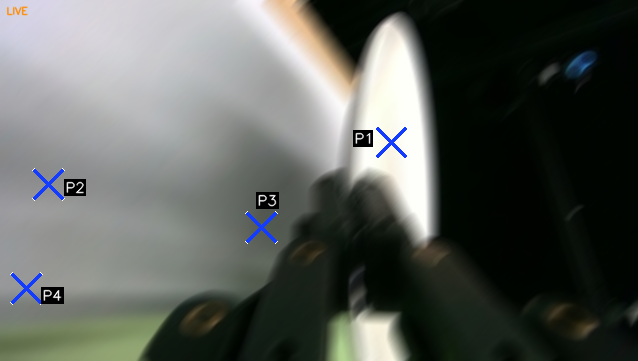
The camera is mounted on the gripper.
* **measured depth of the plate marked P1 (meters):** 0.23
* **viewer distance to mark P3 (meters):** 0.21
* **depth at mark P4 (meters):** 0.10
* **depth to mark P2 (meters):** 0.11
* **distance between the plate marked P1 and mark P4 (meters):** 0.20
